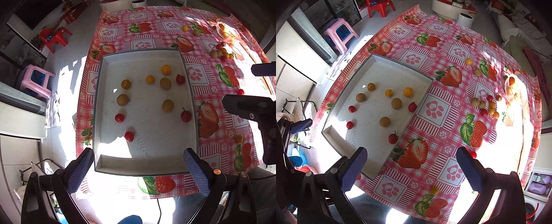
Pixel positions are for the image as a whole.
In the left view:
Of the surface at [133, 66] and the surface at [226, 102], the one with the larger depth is the surface at [133, 66].
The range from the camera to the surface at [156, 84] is 10 in.
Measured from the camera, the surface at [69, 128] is 35 in away.
